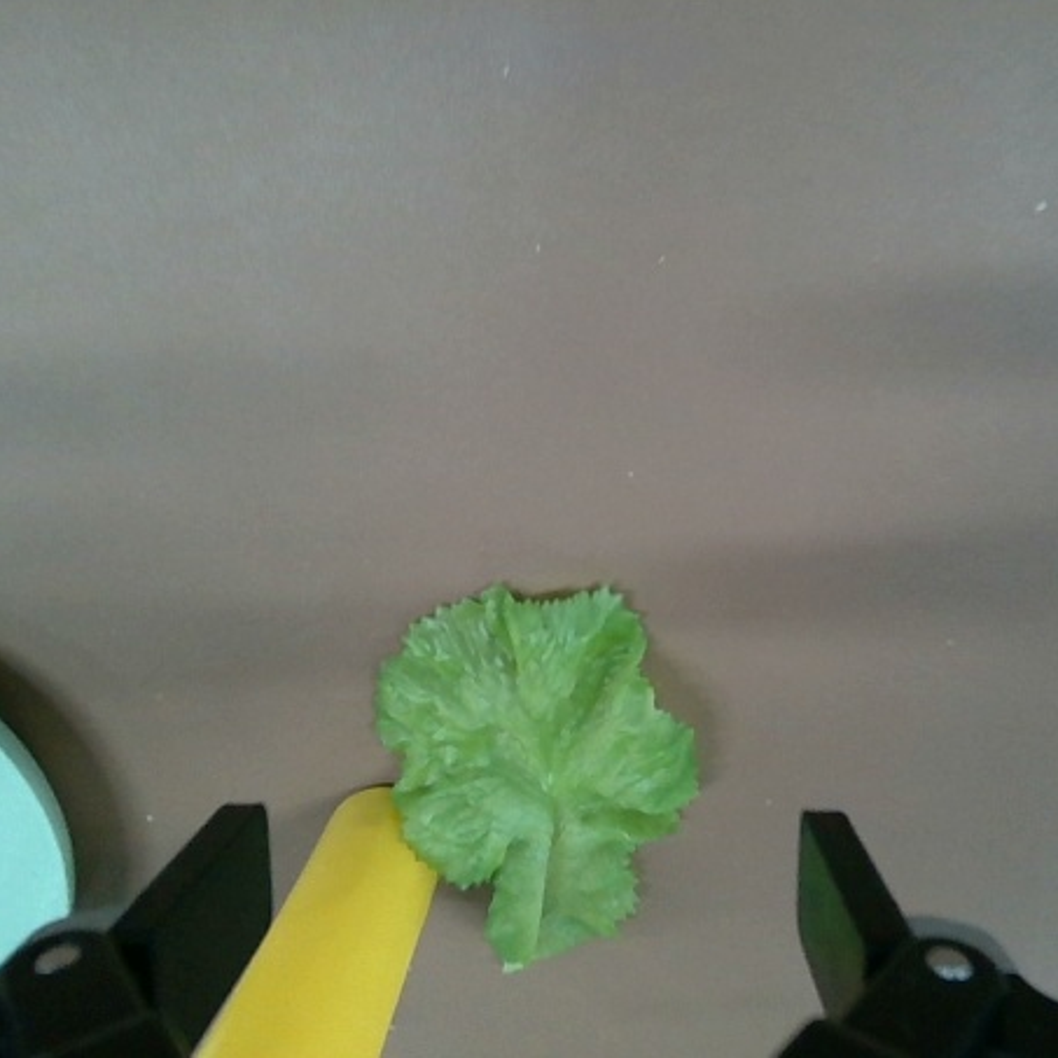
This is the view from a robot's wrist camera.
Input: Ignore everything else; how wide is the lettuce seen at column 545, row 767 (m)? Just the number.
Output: 0.103
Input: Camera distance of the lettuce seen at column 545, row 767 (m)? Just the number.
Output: 0.333
